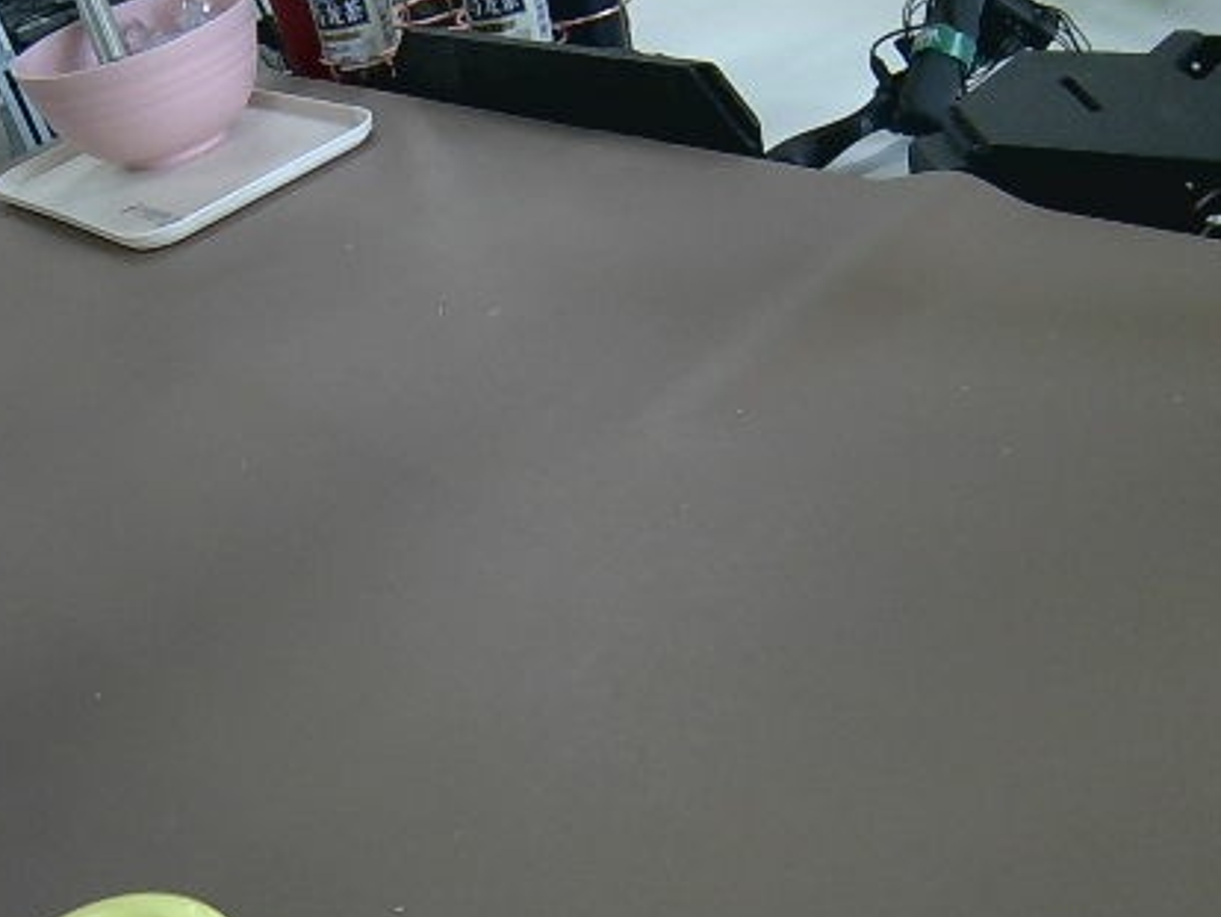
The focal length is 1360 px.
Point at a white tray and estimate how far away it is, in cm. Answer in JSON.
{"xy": [284, 134], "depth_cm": 106.5}
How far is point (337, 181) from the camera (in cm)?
96.7
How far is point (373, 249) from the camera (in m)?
0.854
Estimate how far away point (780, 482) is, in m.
0.556
